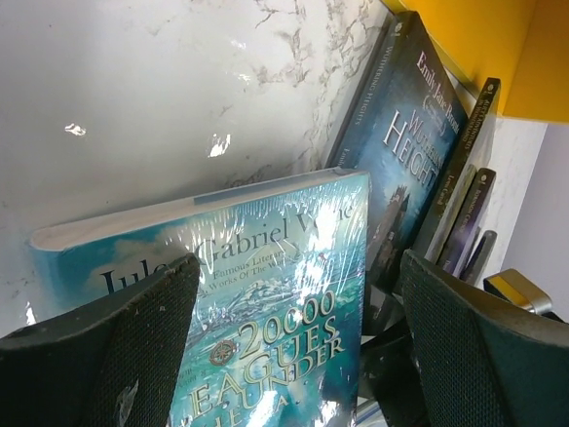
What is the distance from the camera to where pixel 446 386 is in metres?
0.10

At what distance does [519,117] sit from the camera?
43.3 cm

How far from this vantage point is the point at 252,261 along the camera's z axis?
169mm

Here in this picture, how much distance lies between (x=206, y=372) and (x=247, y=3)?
0.17 meters

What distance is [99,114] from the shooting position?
0.14m

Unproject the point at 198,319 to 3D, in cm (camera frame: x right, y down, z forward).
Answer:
(-3.6, 4.4, 16.0)

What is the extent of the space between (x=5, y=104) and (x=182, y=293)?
3.24 inches

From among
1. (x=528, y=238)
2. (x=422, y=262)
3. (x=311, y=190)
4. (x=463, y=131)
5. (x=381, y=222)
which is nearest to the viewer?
(x=422, y=262)

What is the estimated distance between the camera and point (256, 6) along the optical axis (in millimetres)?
178

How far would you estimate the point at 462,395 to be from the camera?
8.8 centimetres

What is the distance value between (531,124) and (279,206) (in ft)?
2.06

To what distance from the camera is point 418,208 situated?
319mm

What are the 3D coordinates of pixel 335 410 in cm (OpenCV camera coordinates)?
(3.3, 12.7, 24.4)

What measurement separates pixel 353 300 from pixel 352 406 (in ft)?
0.28

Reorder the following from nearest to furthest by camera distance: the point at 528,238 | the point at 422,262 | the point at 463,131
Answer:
the point at 422,262 < the point at 463,131 < the point at 528,238

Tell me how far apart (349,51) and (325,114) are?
4.2 centimetres

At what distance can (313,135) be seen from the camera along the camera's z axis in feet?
0.76

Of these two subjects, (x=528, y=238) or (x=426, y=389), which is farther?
(x=528, y=238)

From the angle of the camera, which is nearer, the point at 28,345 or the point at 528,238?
the point at 28,345

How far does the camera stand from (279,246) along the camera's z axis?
0.18 metres

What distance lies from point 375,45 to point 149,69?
6.35 inches

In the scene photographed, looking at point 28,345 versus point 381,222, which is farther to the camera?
point 381,222

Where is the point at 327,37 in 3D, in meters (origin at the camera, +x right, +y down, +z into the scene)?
(0.025, -0.101, 0.217)
